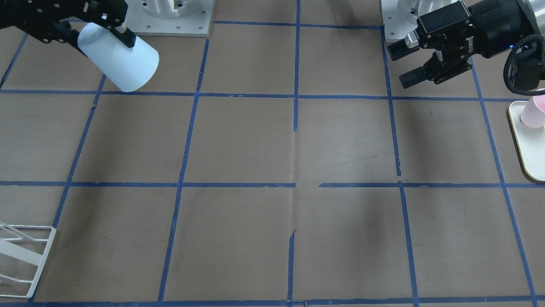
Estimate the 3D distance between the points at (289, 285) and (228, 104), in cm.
45.3
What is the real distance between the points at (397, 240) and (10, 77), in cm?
101.9
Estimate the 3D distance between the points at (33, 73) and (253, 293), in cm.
79.3
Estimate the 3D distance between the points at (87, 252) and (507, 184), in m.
0.91
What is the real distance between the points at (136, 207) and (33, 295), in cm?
22.8
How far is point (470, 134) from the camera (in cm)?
94.0
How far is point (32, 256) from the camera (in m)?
0.72
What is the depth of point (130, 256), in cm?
76.5
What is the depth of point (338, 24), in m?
1.10
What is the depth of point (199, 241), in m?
0.78
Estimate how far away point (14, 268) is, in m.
0.74
